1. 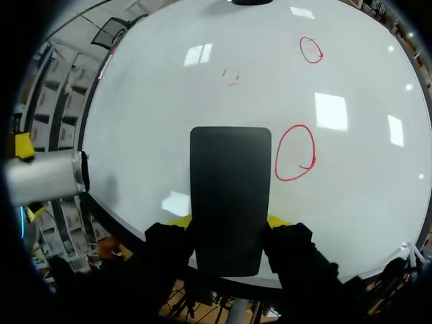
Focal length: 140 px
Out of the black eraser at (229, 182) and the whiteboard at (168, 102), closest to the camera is the black eraser.
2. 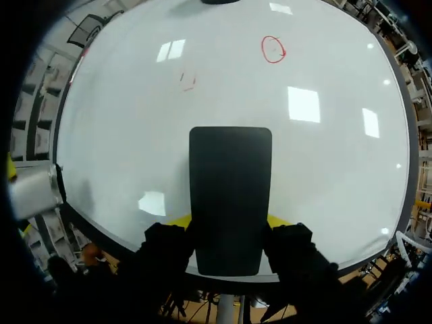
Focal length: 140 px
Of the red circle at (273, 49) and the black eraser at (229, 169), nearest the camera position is the black eraser.
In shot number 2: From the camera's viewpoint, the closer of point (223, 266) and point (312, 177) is point (223, 266).
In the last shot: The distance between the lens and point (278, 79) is 12.7 centimeters.
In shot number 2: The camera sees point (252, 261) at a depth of 8.5 centimeters.
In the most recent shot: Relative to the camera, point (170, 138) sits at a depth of 13.9 centimeters.
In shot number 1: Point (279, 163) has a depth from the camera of 12.3 centimeters.
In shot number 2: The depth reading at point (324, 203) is 12.6 centimeters.
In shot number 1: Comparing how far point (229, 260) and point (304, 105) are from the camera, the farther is point (304, 105).
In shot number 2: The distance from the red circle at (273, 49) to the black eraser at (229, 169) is 15.9 centimeters.
